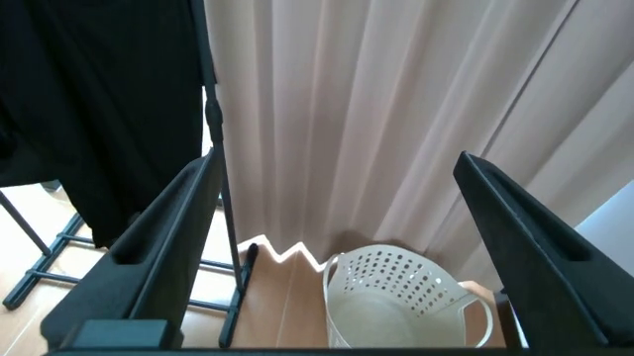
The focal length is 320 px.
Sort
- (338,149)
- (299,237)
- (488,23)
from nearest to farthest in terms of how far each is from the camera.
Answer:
(488,23), (338,149), (299,237)

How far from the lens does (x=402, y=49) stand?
0.691 meters

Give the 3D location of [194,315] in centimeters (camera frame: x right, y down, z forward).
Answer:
(-41.4, 46.9, 108.8)

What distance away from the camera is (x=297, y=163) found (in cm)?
98.6

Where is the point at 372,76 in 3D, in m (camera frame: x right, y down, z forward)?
(0.137, -0.245, 0.751)

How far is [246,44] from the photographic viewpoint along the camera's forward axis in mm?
722

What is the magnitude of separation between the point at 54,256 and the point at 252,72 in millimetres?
1036

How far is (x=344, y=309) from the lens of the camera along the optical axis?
1103 millimetres

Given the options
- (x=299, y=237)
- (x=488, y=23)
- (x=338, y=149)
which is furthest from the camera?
(x=299, y=237)

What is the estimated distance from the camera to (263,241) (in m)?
1.331

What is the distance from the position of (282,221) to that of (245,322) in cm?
37.8

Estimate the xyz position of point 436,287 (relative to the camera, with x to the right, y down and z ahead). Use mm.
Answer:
(395, 350, 1030)

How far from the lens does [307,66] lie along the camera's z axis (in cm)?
76.3

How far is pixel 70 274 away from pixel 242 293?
60.8cm

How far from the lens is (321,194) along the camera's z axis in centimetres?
106.5

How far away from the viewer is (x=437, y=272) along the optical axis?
102.7cm

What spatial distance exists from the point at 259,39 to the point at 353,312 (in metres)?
0.933

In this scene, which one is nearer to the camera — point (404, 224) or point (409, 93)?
point (409, 93)

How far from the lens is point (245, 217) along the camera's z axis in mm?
1225

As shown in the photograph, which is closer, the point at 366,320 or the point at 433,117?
the point at 433,117

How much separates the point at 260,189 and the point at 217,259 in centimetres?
37.3

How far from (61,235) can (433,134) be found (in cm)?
136.0

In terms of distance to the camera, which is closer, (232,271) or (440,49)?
(440,49)
